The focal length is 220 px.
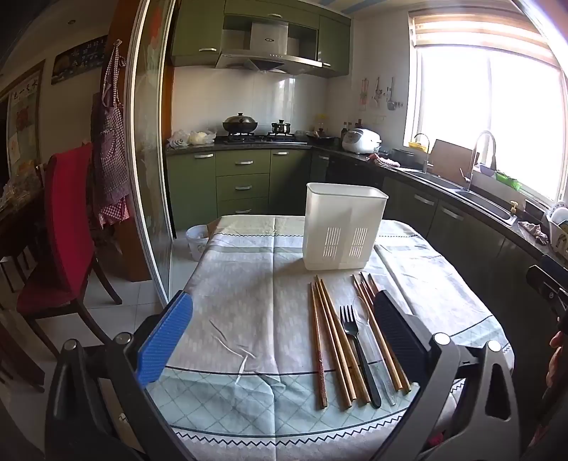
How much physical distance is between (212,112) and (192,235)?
1279 millimetres

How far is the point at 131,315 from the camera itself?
1.028 meters

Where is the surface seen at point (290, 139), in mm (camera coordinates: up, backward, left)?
(926, -2041, -86)

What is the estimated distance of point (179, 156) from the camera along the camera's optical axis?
1.511m

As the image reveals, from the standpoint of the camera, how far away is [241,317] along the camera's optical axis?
0.311m

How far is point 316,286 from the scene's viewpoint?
377 mm

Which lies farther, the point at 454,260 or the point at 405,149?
the point at 405,149

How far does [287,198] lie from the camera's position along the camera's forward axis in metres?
2.083

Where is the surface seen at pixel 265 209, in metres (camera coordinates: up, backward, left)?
(0.218, -2.055, 0.163)

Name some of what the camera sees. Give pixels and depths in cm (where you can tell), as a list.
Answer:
- white bin (197,239): 152.8 cm
- clear plastic spoon (371,340)
- red chair (64,227)
- white slotted utensil holder (342,227): 37.9 cm
- patterned tablecloth (248,301): 34.2 cm

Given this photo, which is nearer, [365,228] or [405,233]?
[365,228]

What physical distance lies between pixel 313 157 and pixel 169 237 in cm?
143.9

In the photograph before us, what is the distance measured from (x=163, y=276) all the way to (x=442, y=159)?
2.013 metres

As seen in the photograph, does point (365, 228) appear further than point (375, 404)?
Yes

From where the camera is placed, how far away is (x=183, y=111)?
70.33 inches

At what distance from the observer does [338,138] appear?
2052 millimetres

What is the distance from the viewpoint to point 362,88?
1.788 metres

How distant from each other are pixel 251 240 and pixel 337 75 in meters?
2.374
